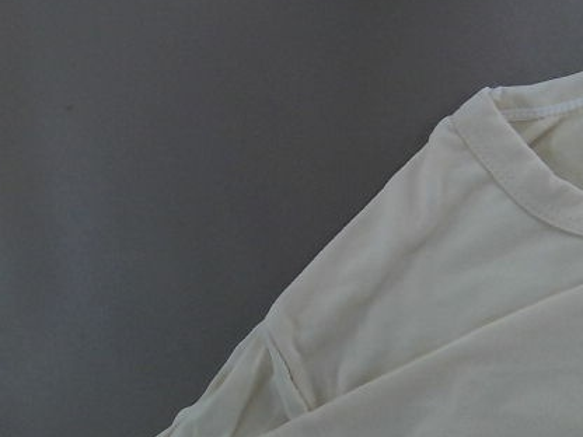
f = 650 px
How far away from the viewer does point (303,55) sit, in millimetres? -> I'd estimate 328 millimetres.
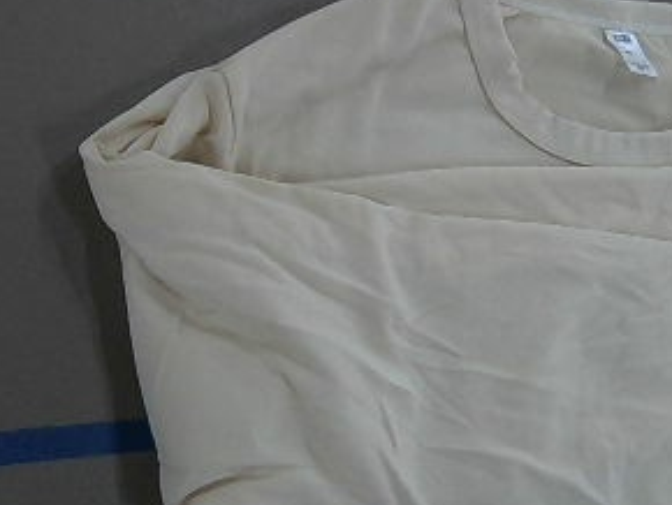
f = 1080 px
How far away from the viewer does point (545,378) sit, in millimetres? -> I'd estimate 424 millimetres.
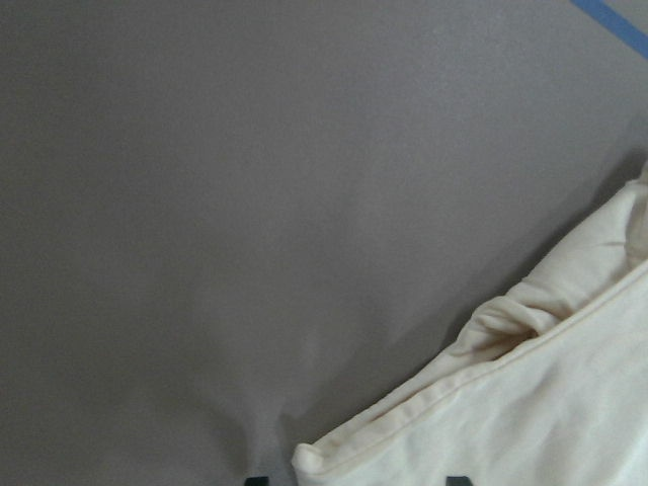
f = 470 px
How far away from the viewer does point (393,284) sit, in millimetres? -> I'd estimate 186 millimetres.
